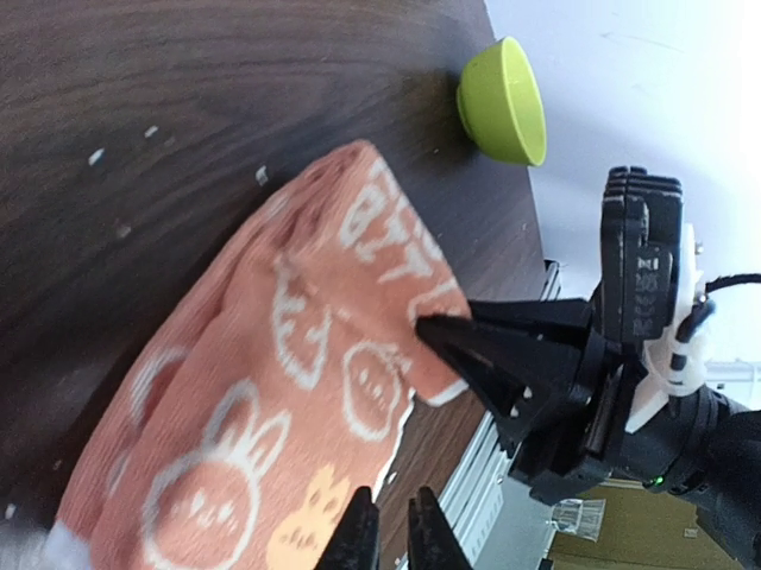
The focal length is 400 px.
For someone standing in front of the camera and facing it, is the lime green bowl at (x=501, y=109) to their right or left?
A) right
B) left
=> B
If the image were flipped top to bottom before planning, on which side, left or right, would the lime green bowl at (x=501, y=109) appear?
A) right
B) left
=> A
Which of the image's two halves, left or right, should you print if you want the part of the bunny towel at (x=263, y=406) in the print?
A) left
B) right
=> A
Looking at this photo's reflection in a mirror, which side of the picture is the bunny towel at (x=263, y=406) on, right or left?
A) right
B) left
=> A
